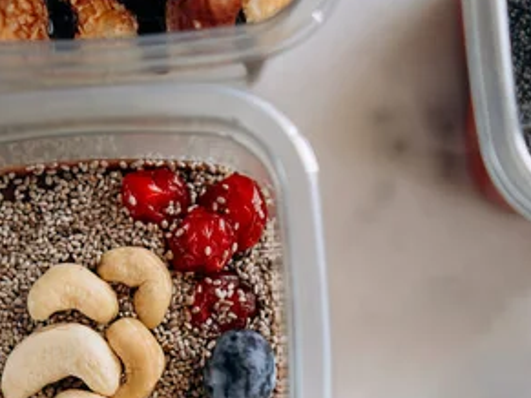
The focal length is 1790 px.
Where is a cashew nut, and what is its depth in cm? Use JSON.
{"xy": [61, 362], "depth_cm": 42.6}
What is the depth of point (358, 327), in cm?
45.6
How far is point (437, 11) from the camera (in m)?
0.46
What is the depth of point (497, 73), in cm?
42.6
